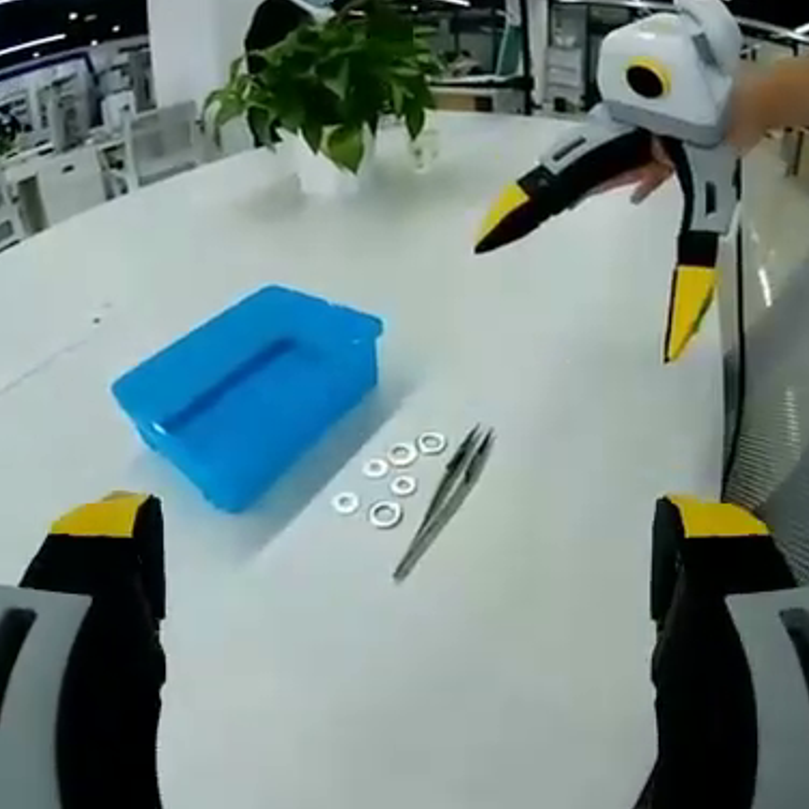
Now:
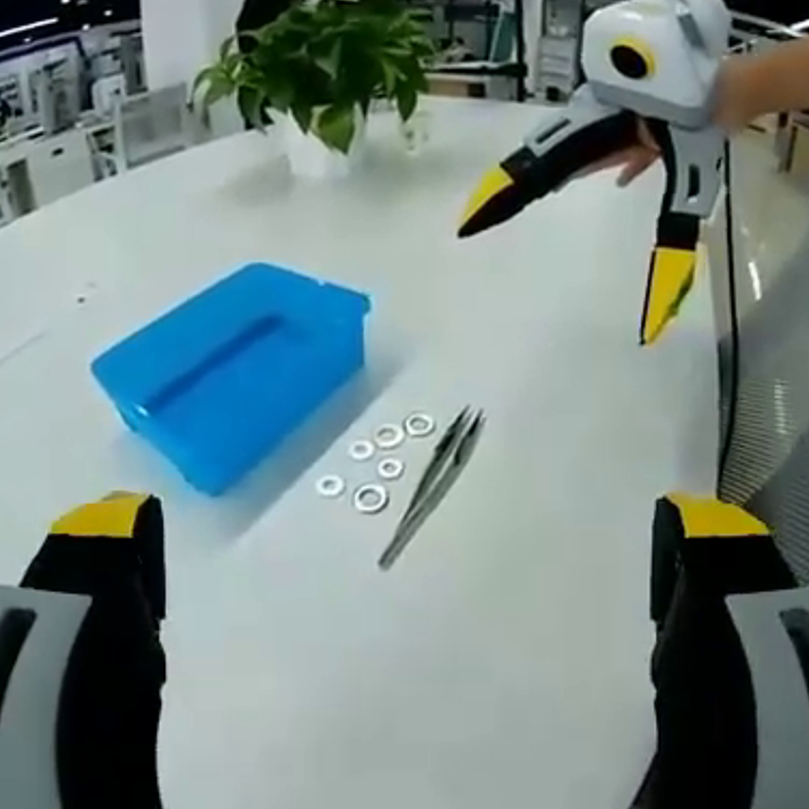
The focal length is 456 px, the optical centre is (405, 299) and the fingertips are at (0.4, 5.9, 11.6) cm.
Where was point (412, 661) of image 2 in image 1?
[424, 669]
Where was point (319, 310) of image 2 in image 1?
[333, 332]
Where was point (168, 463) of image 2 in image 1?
[188, 481]
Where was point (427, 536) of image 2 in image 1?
[440, 550]
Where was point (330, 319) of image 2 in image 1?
[344, 340]
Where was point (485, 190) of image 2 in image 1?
[501, 207]
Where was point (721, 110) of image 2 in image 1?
[735, 128]
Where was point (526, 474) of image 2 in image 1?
[536, 490]
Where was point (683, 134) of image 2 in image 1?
[698, 152]
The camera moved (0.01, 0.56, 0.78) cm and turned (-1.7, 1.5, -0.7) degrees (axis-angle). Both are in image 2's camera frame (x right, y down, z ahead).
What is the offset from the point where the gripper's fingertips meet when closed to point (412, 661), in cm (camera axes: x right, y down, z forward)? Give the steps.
Match in image 1: (424, 669)
Lens distortion: too large to triangulate
Depth ≈ 15.1 cm
Right of the camera ≈ 0.3 cm
Down from the camera ≈ 15.7 cm
Offset = (right, down, depth) - fingertips = (0.3, 15.7, 15.1) - (0.4, 5.9, 11.6) = (-0.1, 9.8, 3.5) cm
Between the fingers? no
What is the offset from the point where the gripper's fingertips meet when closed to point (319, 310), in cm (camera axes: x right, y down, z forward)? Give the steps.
Match in image 1: (333, 332)
Lens distortion: small
With the camera's turn undone = (333, 332) rotated by (1.7, -1.5, 0.7) degrees = (321, 318)
Parallax in y = 318 - 310 = 8 px, too small to triangulate
Depth ≈ 33.9 cm
Right of the camera = (x - centre x) * depth / focal length = (319 - 405) * 33.9 / 456 = -6.4 cm
Down from the camera = (y - centre y) * depth / focal length = (310 - 299) * 33.9 / 456 = 0.8 cm
Offset = (right, down, depth) - fingertips = (-6.4, 0.8, 33.9) - (0.4, 5.9, 11.6) = (-6.8, -5.1, 22.3) cm
Between the fingers? no
